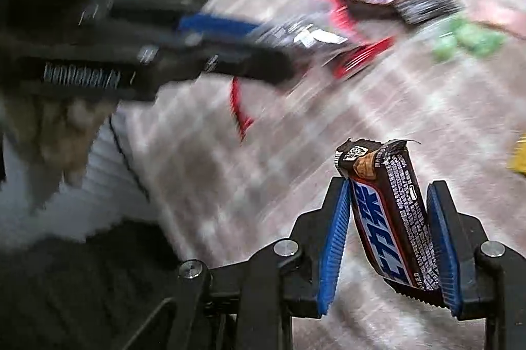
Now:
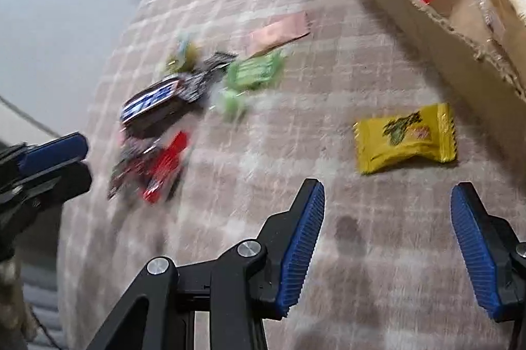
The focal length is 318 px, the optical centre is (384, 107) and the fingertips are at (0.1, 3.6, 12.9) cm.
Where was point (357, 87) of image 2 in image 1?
out of view
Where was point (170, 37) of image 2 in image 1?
out of view
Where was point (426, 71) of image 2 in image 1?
out of view
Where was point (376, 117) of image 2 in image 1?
out of view
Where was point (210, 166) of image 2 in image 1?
[400, 82]
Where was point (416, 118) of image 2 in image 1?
out of view
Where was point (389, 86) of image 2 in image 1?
out of view
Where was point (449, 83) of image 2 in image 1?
out of view
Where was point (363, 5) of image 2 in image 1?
out of view
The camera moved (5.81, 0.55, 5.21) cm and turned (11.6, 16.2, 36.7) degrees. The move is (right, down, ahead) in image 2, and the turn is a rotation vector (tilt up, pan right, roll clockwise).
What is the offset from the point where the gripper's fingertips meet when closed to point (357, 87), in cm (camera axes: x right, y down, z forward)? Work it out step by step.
Same point in image 1: out of view, so can't triangulate
Depth ~ 17.0 cm
Right of the camera = (x - centre x) * depth / focal length = (357 - 384) * 17.0 / 318 = -1.4 cm
Down from the camera = (y - centre y) * depth / focal length = (87 - 107) * 17.0 / 318 = -1.1 cm
Offset = (right, down, depth) - fingertips = (-1.4, -1.1, 17.0) - (0.1, 3.6, 12.9) = (-1.5, -4.7, 4.1) cm
Between the fingers? no
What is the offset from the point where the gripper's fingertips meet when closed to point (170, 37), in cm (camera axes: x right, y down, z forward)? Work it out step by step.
Same point in image 1: out of view, so can't triangulate
Depth ~ 25.6 cm
Right of the camera ~ -21.2 cm
Down from the camera ~ -7.0 cm
Offset = (right, down, depth) - fingertips = (-21.2, -7.0, 25.6) - (0.1, 3.6, 12.9) = (-21.3, -10.6, 12.7) cm
Between the fingers? no
